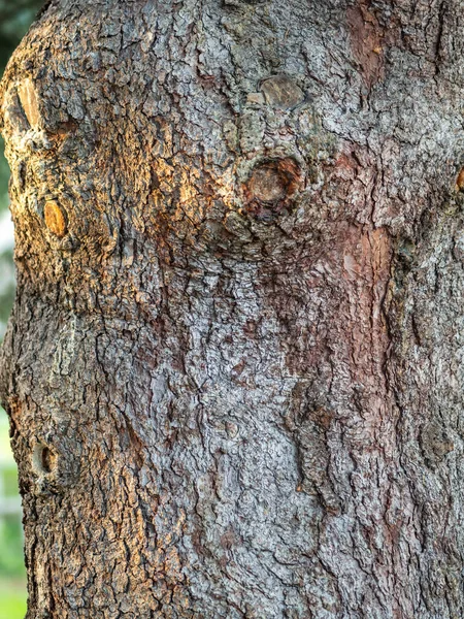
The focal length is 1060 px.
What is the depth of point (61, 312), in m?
1.28
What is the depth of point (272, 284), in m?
1.23
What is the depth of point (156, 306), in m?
1.23
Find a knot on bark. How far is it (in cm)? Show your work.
Pixel: (271, 188)
Endpoints: (252, 215), (293, 159)
Apparent span = √((293 - 252)² + (215 - 159)²) = 69 px
Physical span ≈ 7.5 cm
Distance = focal length × physical span / apparent span = 1060 × 7.5 / 69 = 115.2 cm
